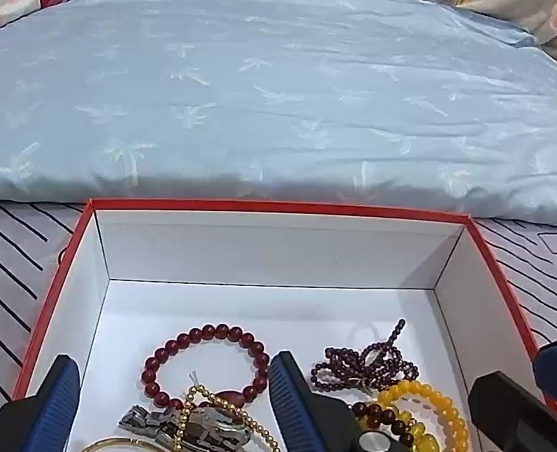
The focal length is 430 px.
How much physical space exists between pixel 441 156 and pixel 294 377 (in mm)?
309

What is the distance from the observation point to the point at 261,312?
0.828ft

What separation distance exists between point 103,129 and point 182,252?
154 mm

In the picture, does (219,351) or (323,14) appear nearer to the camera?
(219,351)

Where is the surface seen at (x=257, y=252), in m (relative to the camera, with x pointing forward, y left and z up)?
(0.249, 0.012, -0.015)

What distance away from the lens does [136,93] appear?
384 mm

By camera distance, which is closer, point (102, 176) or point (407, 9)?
point (102, 176)

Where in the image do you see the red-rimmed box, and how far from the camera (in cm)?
(274, 242), 24.6 cm

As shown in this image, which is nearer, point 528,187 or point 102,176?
point 102,176

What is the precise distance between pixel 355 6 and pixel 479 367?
2.691ft

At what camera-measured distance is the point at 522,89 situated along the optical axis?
63.3 centimetres

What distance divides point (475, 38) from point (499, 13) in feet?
0.686

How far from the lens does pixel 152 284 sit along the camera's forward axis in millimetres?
257

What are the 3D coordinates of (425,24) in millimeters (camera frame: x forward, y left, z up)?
(825, -345, 432)

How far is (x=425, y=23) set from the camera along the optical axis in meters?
0.837

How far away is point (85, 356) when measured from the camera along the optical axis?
0.205 meters

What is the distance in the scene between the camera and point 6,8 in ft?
1.937

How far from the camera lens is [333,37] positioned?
2.033 ft
